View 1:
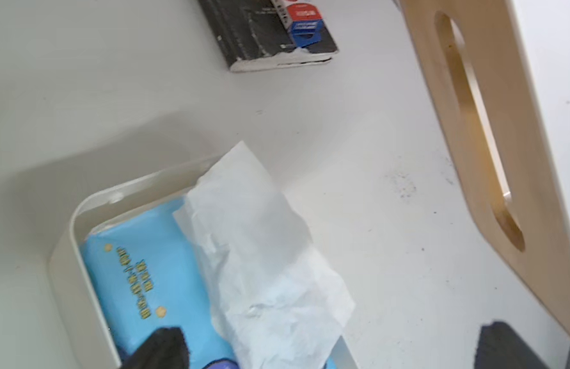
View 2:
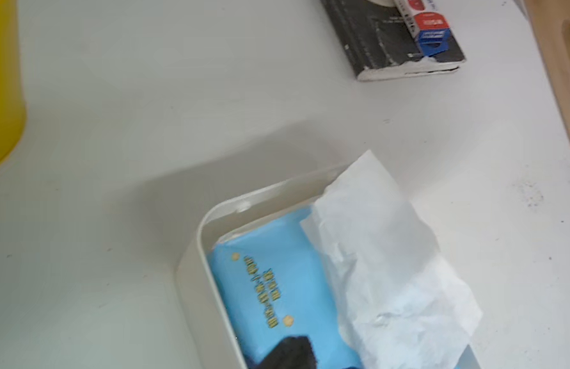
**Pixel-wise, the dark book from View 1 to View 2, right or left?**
Right.

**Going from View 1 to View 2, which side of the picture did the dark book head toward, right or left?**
Right.

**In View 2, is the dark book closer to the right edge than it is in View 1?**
Yes.

